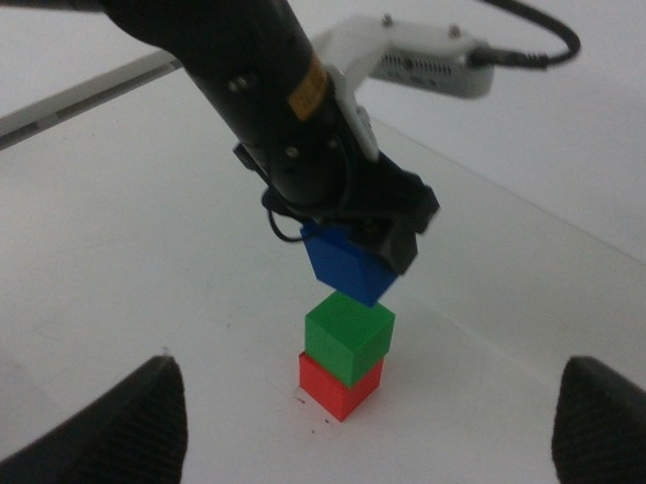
Relative to the camera, the surface at (341, 433) sits at a depth of 20 inches.
The surface at (31, 123) sits 32 inches from the camera.
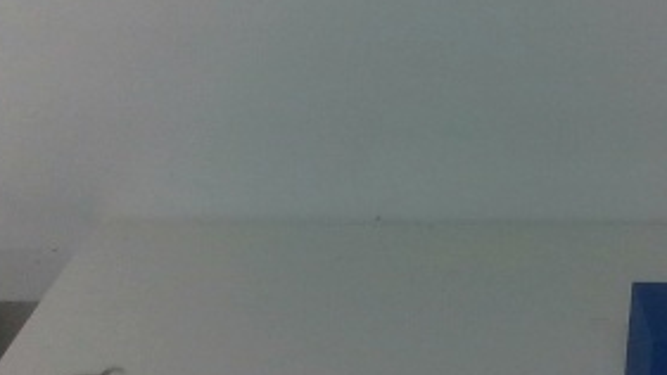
Relative to the camera, the surface at (198, 352) sits at a depth of 21 inches.
The surface at (245, 67) sits 25 inches from the camera.
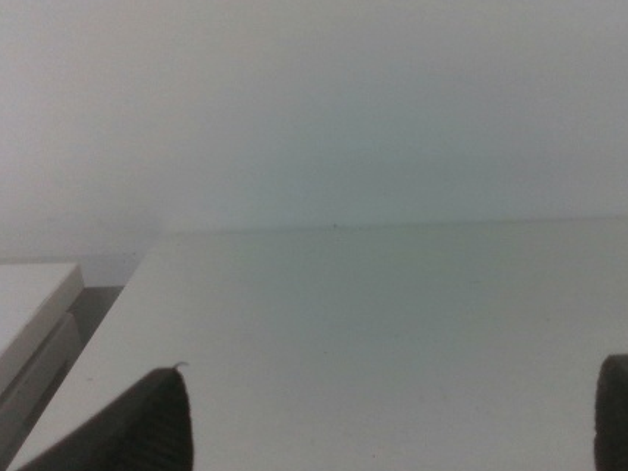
Relative to the camera, the surface at (524, 286) sits at a depth of 21 inches.
The surface at (312, 65) sits 23 inches from the camera.
